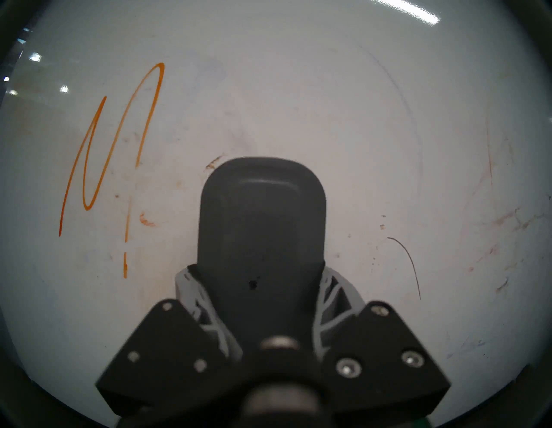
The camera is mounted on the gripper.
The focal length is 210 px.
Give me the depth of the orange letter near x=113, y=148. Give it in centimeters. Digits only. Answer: 12.7
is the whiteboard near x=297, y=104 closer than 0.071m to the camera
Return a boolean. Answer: false
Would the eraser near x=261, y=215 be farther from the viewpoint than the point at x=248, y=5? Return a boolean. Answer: false
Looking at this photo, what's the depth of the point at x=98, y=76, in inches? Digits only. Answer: 4.8
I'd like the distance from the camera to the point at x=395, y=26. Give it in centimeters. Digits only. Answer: 12.2
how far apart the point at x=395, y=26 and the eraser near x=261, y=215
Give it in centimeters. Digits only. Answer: 16.8
